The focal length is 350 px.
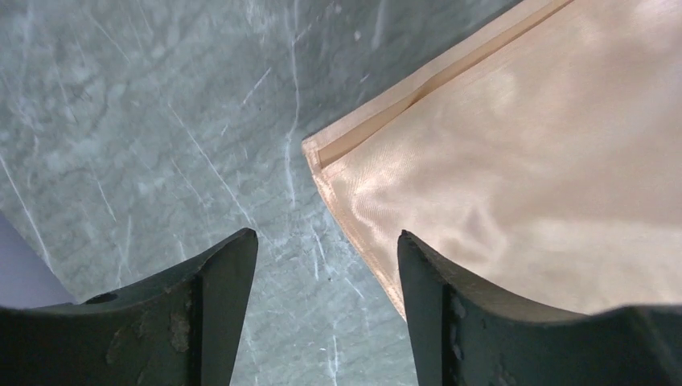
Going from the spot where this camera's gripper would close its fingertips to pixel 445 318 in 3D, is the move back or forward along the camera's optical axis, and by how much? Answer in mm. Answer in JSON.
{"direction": "back", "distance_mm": 67}

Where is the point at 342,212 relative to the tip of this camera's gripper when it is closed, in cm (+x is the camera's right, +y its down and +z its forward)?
(0.7, -0.7, 6.7)

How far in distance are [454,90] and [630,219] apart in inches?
4.69

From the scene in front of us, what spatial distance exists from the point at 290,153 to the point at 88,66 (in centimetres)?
13.6

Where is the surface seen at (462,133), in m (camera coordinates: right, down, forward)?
(0.065, -0.033, 0.185)

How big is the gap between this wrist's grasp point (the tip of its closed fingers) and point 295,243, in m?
0.09

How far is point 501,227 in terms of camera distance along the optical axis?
0.658 feet

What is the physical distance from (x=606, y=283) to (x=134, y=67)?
0.31 m

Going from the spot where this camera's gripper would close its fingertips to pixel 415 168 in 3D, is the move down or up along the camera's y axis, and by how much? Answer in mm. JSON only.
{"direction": "up", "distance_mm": 33}

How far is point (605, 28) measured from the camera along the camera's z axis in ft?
0.51

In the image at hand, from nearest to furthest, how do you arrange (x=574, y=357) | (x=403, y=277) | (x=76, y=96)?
(x=574, y=357)
(x=403, y=277)
(x=76, y=96)

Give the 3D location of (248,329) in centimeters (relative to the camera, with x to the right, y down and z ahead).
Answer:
(-7.2, 10.4, 26.9)

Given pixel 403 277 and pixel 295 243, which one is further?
pixel 295 243

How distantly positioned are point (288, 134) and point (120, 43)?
112 mm

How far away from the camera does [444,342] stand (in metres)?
0.08

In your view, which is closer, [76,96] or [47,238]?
[76,96]

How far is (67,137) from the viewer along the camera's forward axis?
9.18 inches

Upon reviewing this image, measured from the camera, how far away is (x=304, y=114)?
0.647 feet

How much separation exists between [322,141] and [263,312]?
0.14m

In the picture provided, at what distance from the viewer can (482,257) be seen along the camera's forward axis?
210 mm

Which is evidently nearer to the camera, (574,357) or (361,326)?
(574,357)

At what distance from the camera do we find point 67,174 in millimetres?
245

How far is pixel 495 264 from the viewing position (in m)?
0.21

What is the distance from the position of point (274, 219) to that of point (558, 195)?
0.548 feet

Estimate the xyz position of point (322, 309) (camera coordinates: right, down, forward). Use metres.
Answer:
(-0.012, 0.081, 0.248)

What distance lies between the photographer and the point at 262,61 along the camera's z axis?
0.19m

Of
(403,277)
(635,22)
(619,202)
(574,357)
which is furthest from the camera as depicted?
(619,202)
